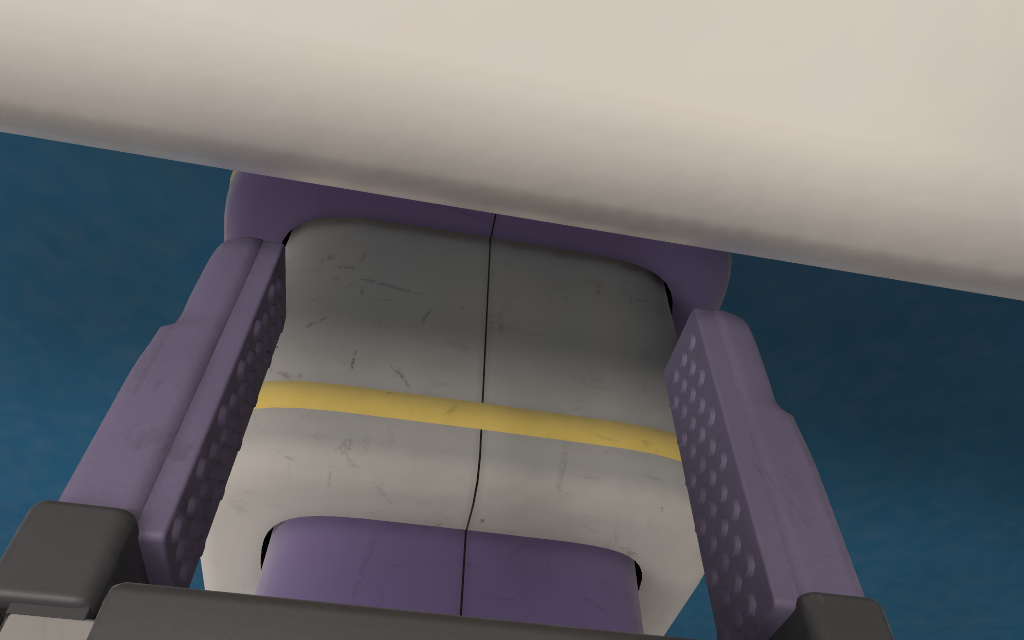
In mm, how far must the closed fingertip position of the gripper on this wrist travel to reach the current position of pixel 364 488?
143

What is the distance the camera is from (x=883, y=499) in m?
1.349

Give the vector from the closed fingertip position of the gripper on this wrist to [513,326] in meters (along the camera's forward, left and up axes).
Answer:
(0.183, -0.005, -0.004)

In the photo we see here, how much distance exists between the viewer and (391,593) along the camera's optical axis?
0.246m

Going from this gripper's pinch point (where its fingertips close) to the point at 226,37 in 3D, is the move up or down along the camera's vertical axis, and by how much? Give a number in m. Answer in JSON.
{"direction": "up", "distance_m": 0.025}

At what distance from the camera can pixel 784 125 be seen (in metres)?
0.074

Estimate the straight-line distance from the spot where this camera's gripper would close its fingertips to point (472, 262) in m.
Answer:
0.213

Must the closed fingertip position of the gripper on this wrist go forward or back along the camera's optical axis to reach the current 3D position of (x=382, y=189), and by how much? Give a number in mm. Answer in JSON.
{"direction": "back", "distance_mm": 37}

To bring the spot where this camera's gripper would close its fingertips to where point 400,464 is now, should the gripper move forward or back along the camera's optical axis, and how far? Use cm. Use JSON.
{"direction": "forward", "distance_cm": 12.2}

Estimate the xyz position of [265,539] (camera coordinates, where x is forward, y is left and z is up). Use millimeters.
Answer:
(418, 138, -123)

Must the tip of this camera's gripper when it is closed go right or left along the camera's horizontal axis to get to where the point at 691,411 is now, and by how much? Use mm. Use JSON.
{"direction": "right", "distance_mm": 34}

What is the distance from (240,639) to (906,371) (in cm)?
124.2

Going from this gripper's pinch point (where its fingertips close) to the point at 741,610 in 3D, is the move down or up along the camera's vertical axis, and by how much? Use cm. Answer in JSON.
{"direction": "down", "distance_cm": 3.9}

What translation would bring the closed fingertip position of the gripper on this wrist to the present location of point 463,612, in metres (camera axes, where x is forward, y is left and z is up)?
(0.115, 0.012, -0.098)

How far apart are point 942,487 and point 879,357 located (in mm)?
386

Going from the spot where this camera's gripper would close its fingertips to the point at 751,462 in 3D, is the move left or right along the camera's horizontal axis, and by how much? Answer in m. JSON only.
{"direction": "right", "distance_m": 0.038}

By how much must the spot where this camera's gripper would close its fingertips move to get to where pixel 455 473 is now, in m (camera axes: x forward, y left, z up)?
(0.124, 0.015, -0.054)

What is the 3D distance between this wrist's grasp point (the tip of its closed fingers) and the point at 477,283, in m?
0.201

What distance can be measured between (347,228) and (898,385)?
106.5 centimetres

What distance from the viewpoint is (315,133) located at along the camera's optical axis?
78 millimetres
